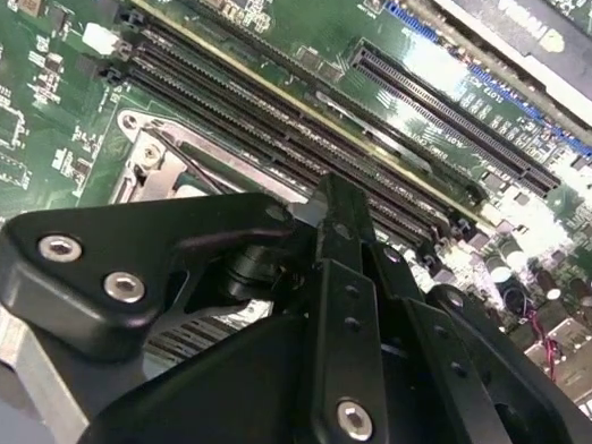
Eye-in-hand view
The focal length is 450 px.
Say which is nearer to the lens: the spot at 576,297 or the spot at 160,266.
spot at 160,266
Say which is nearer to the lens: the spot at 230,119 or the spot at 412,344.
spot at 412,344
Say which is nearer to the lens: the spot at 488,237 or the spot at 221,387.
spot at 221,387
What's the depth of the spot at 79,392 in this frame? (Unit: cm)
6.6
